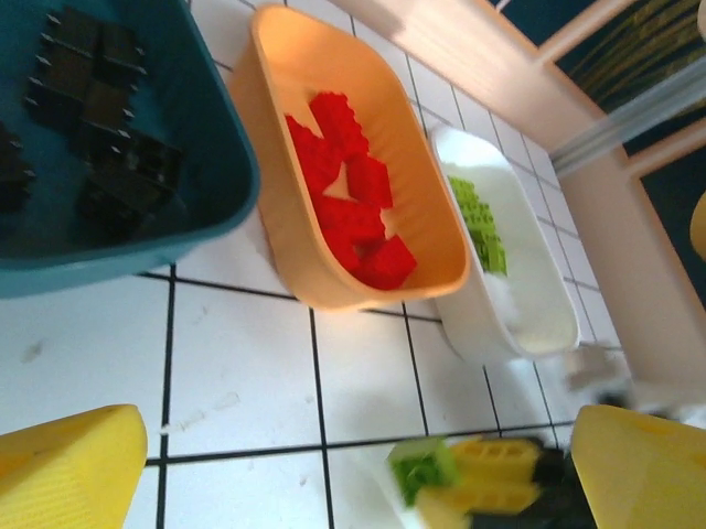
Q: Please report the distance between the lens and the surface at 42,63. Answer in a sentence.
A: The camera is 0.229 meters from the surface at 42,63.
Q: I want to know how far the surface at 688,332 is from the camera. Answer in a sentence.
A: It's 0.678 meters away.
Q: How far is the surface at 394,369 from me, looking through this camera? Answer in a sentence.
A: I'd say 0.344 meters.
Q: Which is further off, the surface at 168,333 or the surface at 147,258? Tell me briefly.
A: Looks like the surface at 168,333.
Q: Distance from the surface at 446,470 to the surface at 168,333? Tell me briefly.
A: approx 0.171 meters
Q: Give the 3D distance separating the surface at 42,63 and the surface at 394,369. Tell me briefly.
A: 0.297 meters or so.
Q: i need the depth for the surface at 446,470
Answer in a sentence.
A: It's about 0.238 meters away.
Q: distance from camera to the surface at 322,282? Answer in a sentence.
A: Its depth is about 0.271 meters.
